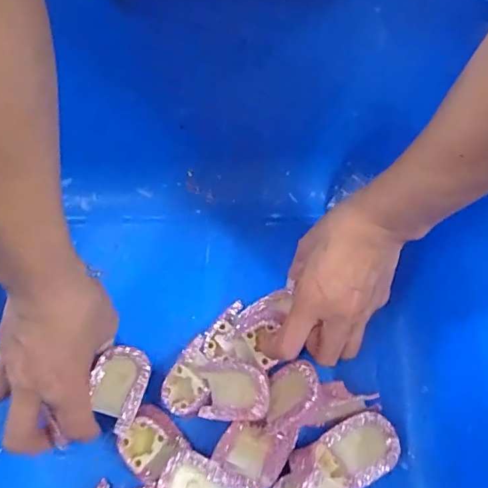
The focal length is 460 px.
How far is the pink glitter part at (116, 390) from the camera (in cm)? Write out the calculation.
Edges: (143, 352), (114, 432)
Real size ≈ 6.3 cm
Apparent size = √((143 − 114)² + (432 − 352)²) = 85 px
Distance from the camera = focal length × real size ÷ apparent size = 460 × 6.3 ÷ 85 = 34.1 cm
